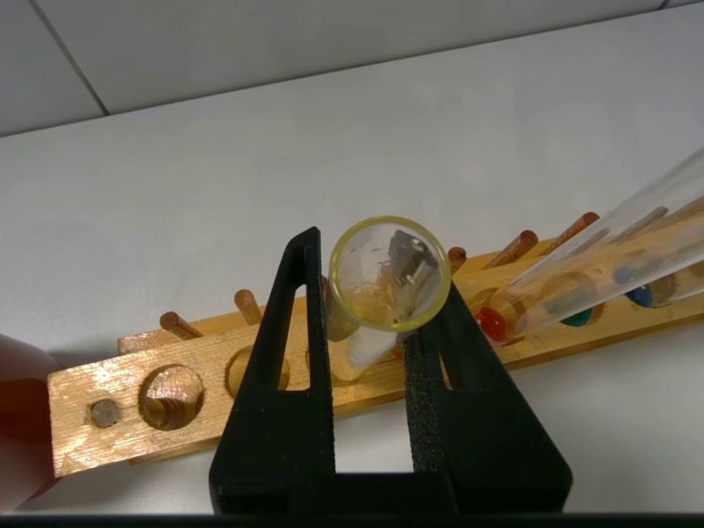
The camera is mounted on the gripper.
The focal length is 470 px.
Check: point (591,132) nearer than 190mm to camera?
No.
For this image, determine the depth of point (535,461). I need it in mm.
Its depth is about 71mm.
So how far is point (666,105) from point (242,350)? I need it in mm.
Best guess: 325mm.
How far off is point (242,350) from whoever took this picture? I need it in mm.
I'd estimate 165mm.
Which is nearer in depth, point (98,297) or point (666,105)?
Point (98,297) is closest.
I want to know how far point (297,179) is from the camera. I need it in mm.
Roughly 293mm from the viewpoint.
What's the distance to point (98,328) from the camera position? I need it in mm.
About 252mm.
